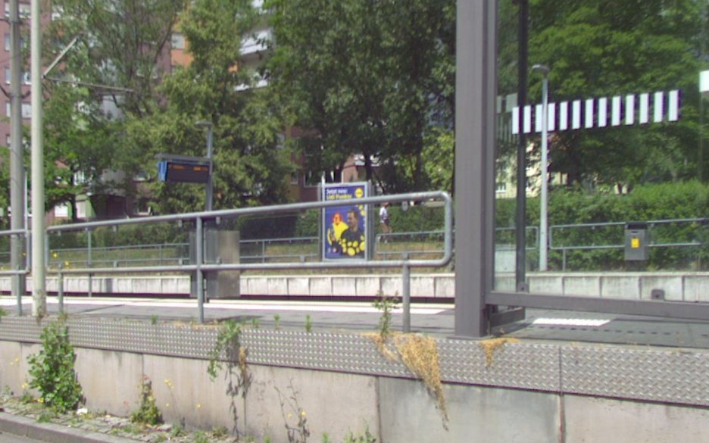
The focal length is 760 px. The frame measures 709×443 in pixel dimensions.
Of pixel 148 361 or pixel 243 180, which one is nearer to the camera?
pixel 148 361

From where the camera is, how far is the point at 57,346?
6906mm

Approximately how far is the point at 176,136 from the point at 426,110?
10.2 metres

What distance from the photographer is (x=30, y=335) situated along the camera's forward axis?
7.16m

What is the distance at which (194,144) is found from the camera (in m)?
31.0

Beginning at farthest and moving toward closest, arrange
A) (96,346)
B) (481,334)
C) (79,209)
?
(79,209) → (96,346) → (481,334)

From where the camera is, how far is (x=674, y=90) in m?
4.16

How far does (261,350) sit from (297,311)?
1.52 metres

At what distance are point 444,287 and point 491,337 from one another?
997 centimetres

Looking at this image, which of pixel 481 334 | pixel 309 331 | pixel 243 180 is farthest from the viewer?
pixel 243 180

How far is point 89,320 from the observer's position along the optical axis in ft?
22.1

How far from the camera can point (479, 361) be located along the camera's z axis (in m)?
4.57

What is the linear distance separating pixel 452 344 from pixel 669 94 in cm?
178

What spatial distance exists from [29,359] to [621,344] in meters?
5.39

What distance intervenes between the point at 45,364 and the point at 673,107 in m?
5.71

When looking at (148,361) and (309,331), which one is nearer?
(309,331)

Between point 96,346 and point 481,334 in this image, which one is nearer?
point 481,334

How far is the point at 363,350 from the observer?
5060 mm

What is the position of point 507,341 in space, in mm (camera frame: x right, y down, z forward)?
(871, 680, 4504)

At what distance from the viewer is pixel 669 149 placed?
13.8 ft

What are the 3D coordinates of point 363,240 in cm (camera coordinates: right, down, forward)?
(20, 45, 1822)

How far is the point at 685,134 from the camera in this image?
4.21 metres

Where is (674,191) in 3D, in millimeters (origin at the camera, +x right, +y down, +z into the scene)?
(1652, -149, 4244)
